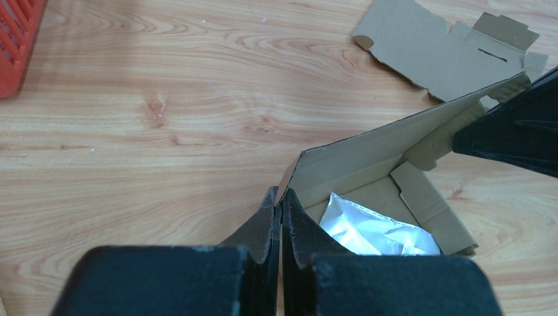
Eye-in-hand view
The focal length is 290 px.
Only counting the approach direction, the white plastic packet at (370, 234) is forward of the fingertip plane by 1.5 centimetres.
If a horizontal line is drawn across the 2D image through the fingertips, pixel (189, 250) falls below it.
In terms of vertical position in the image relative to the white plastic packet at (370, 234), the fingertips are further up.
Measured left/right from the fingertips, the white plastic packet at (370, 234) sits 6.9 centimetres right.
